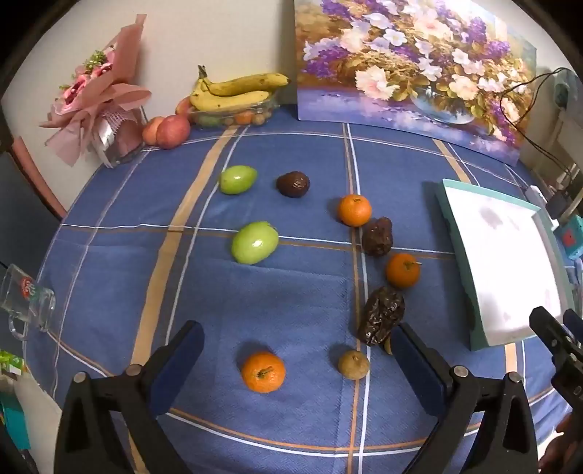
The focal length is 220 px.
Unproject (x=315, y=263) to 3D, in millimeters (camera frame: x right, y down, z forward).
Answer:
(22, 7, 234)

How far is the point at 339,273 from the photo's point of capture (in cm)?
22.7

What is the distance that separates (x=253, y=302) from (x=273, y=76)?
41.0 cm

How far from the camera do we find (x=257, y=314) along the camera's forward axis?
20.8cm

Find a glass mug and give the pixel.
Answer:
(26, 299)

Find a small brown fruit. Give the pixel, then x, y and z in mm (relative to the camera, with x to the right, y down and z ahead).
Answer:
[353,364], at (49, 88, 164)

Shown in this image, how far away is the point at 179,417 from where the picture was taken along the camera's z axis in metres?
0.153

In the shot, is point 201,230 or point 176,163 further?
point 176,163

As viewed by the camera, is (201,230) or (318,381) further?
(201,230)

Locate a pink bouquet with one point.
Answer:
(98, 95)

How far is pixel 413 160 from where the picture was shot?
12.52 inches

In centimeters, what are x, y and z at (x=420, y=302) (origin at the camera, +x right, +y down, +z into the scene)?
(13.2, 4.8, 20.5)

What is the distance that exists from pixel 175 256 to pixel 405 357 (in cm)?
25.7

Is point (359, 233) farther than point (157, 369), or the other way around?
point (359, 233)

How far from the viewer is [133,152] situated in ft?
1.263

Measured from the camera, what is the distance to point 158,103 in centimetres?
40.9

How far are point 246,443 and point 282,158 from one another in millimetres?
368

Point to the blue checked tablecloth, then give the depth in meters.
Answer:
[292, 303], 0.213 meters

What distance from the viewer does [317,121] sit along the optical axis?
0.390 m

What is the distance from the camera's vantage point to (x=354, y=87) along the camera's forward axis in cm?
32.7

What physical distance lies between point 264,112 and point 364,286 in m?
0.381
